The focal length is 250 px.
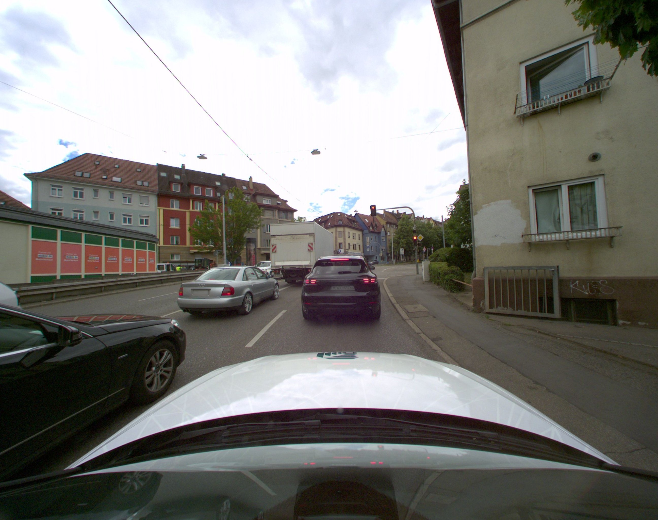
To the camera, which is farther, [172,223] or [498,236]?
[172,223]

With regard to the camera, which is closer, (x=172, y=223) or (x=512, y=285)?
(x=512, y=285)

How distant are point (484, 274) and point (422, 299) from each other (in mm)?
2270

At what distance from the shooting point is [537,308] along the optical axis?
18.8 feet

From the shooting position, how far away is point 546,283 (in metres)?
5.49

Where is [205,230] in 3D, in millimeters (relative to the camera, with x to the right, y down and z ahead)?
(-14233, -3113, 27339)

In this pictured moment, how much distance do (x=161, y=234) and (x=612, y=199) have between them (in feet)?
172

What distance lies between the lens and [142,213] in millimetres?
41505

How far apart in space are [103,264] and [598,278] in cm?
2110

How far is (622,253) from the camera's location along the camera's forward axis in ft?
16.1

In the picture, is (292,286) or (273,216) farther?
(273,216)

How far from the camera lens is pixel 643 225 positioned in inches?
188

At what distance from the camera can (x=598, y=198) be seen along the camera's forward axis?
5.14 metres

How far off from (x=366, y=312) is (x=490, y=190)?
14.2 feet

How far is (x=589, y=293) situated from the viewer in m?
5.10

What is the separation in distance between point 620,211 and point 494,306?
9.72 feet

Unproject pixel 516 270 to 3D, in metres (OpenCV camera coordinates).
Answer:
(4.36, 0.27, 5.88)

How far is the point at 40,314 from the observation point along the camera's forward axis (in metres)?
1.87

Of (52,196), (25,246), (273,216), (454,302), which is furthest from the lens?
(273,216)

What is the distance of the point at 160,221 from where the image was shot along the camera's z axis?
43107 mm

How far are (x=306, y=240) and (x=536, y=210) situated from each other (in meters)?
9.80

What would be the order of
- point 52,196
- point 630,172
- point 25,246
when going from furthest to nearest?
point 52,196
point 25,246
point 630,172

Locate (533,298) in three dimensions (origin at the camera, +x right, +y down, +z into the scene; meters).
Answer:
(4.54, 0.89, 5.59)
